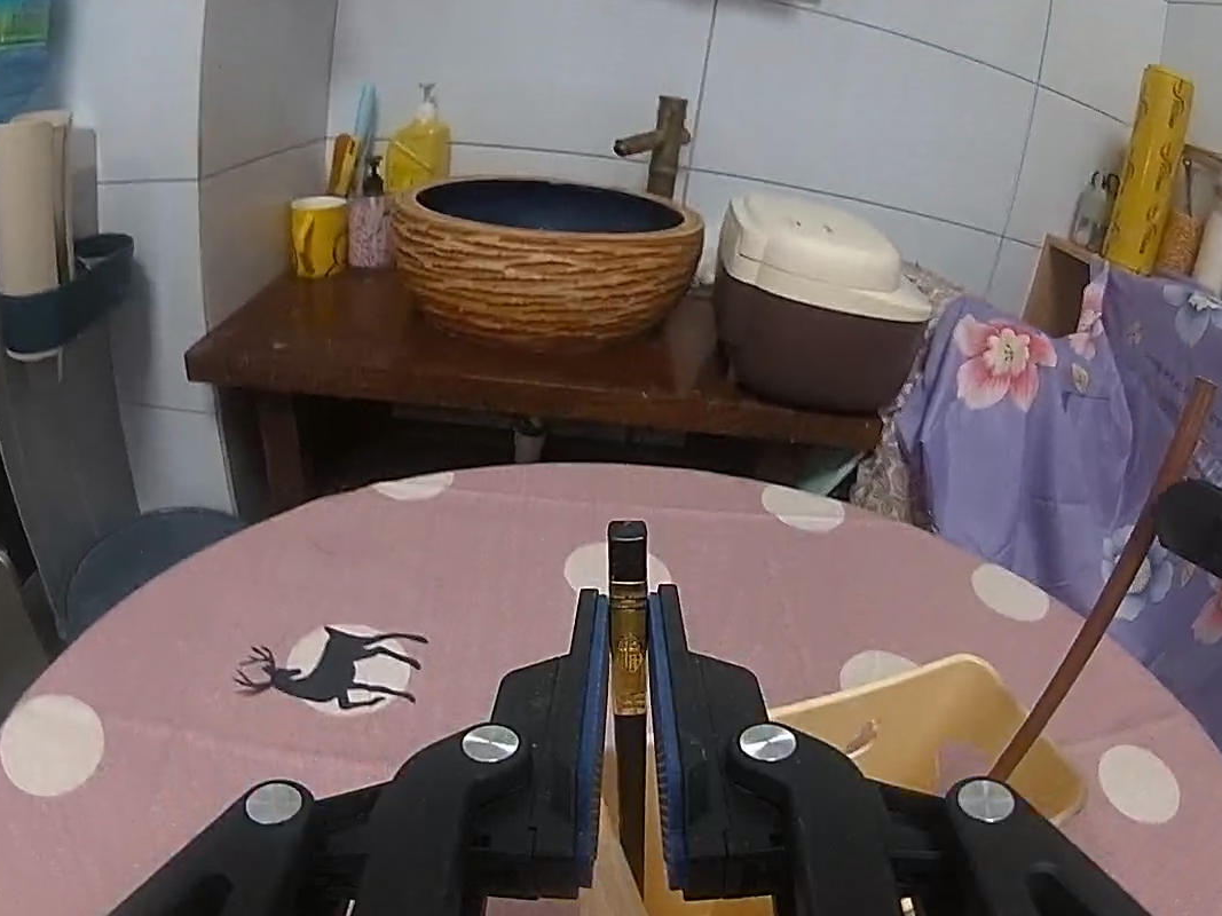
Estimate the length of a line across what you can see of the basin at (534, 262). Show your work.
Actual span ≈ 33.7 cm
Edge pixels: (395, 249), (691, 279)
Span in the image = √((691 − 395)² + (279 − 249)²) = 298 px
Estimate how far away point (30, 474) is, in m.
0.573
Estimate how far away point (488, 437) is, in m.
1.023
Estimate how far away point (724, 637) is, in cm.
42.4
